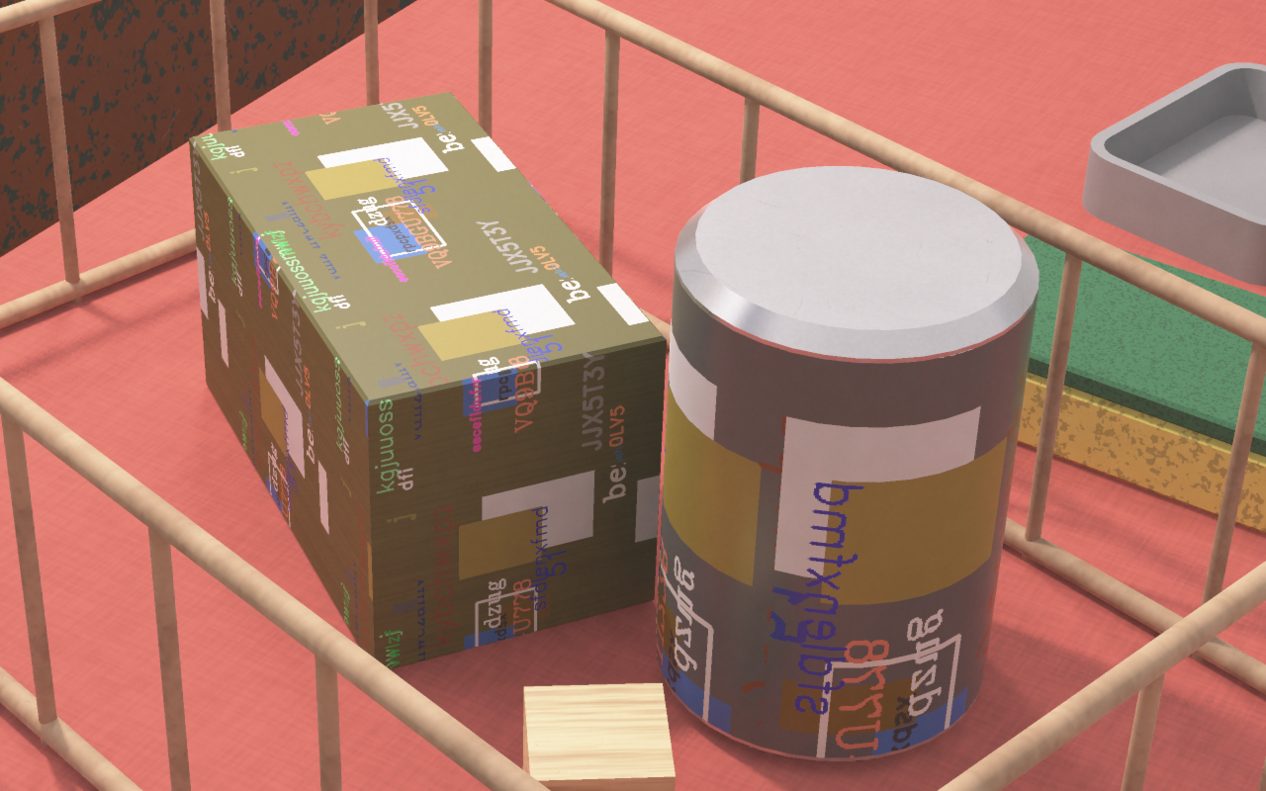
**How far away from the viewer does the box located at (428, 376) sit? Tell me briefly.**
Approximately 53.8 cm.

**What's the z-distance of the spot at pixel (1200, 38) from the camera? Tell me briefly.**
Looks like 86.1 cm.

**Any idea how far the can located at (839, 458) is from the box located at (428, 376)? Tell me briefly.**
It comes to 9.3 cm.

